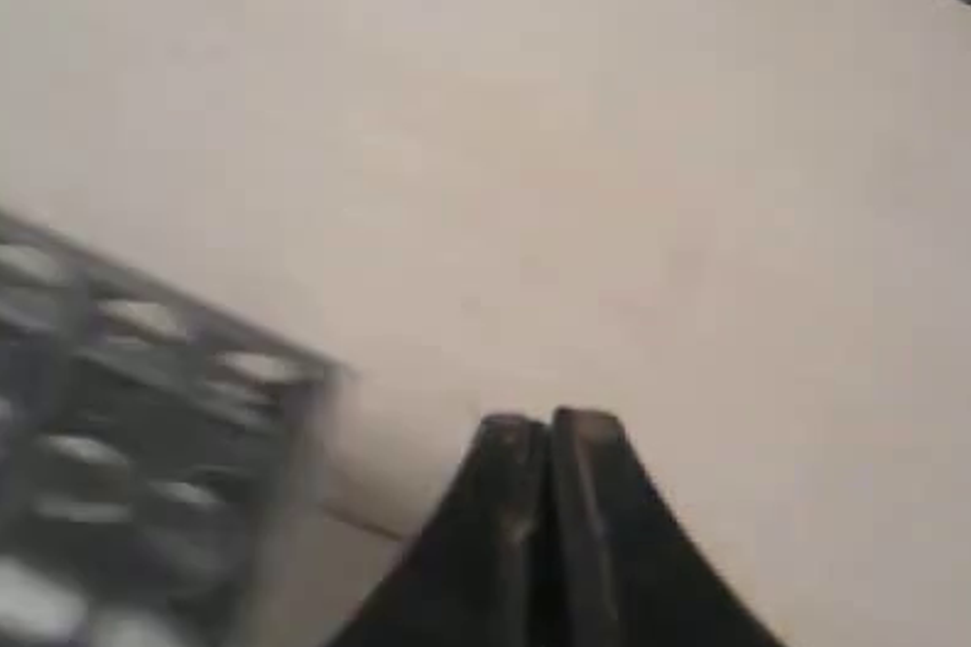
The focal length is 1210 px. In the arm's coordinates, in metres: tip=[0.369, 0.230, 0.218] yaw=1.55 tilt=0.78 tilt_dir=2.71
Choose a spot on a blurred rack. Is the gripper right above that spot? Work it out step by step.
Blurred rack: pixel (194, 403)
Spot straight below the gripper: (266, 553)
Gap right in the image ≈ -0.018 m
Gap up in the image ≈ 0.031 m
Image right, in the arm's axes = (cos(yaw), sin(yaw)) = (cos(1.55), sin(1.55)) = (0.021, 1.000)
Image up, in the arm's axes = (-sin(yaw), cos(yaw)) = (-1.000, 0.021)
Move = gap right · image right + gap up · image up = -0.018 · (0.021, 1.000) + 0.031 · (-1.000, 0.021) = (-0.031, -0.017) m
Goal = tip + move = (0.369, 0.230) + (-0.031, -0.017) = (0.338, 0.213) m
Length of the move = √((-0.031)² + (-0.017)²) = 0.035 m
Lined up (within 0.02 m)? 0.035 ≥ 0.02, so no
